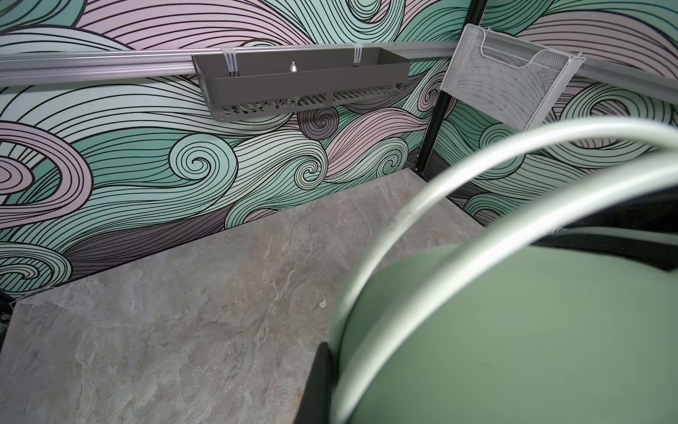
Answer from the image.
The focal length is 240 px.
| the spot at (x=557, y=20) range from camera | 537 millimeters |
| the spot at (x=192, y=73) range from camera | 418 millimeters |
| the spot at (x=488, y=26) range from camera | 651 millimeters |
| the spot at (x=192, y=294) range from camera | 531 millimeters |
| the spot at (x=230, y=26) range from camera | 433 millimeters |
| the spot at (x=209, y=281) range from camera | 555 millimeters |
| real distance the spot at (x=192, y=294) to the spot at (x=307, y=98) | 461 millimeters |
| 3D distance between the spot at (x=488, y=26) and the spot at (x=192, y=73) | 755 millimeters |
